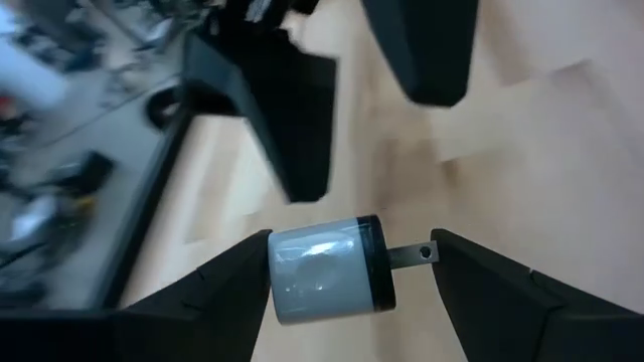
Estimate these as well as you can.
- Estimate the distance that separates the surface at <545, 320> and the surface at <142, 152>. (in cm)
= 302.6
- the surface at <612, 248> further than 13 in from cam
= No.
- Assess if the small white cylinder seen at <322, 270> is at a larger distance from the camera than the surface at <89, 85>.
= No.
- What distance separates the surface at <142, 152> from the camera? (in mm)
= 2652
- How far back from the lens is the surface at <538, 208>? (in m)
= 0.155
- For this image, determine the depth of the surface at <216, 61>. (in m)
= 0.118
